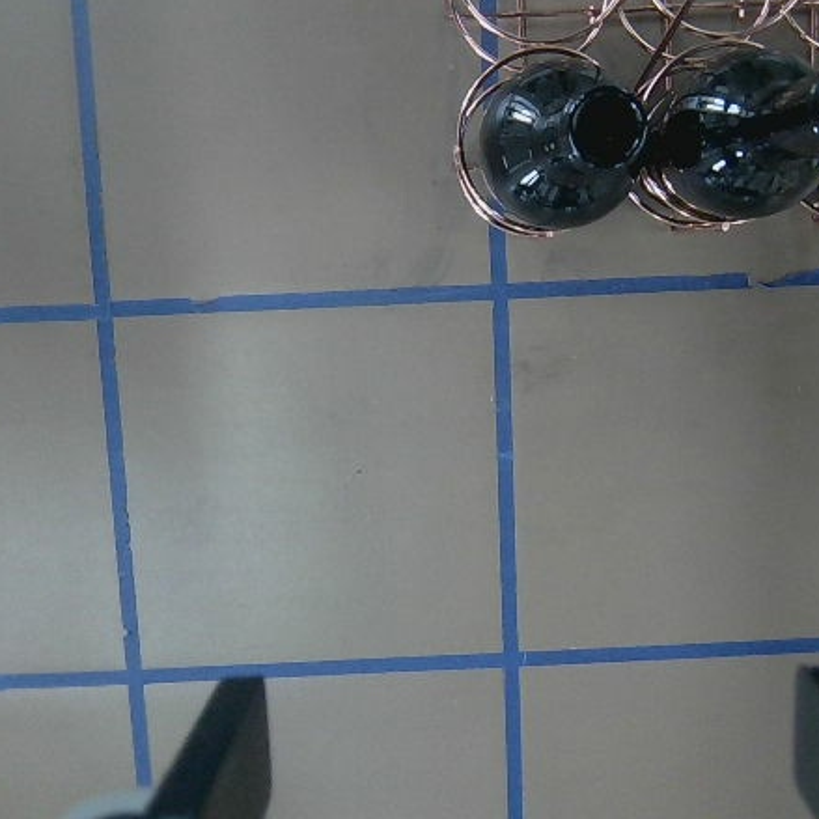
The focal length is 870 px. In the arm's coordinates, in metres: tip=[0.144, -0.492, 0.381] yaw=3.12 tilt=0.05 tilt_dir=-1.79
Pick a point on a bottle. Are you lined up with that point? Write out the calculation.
Bottle: at (562, 137)
Going straight down, the gripper lands at: (476, 423)
Gap right in the image: about 0.025 m
Gap up in the image: about 0.126 m
Image right, in the arm's axes = (cos(yaw), sin(yaw)) = (cos(3.12), sin(3.12)) = (-1.000, 0.022)
Image up, in the arm's axes = (-sin(yaw), cos(yaw)) = (-0.022, -1.000)
Move = gap right * image right + gap up * image up = 0.025 * (-1.000, 0.022) + 0.126 * (-0.022, -1.000) = (-0.028, -0.125) m
Target = tip + move = (0.144, -0.492) + (-0.028, -0.125) = (0.116, -0.617) m
Length of the move = sqrt((-0.028)^2 + (-0.125)^2) = 0.128 m
Lined up (within 0.02 m)? 0.128 >= 0.02, so no
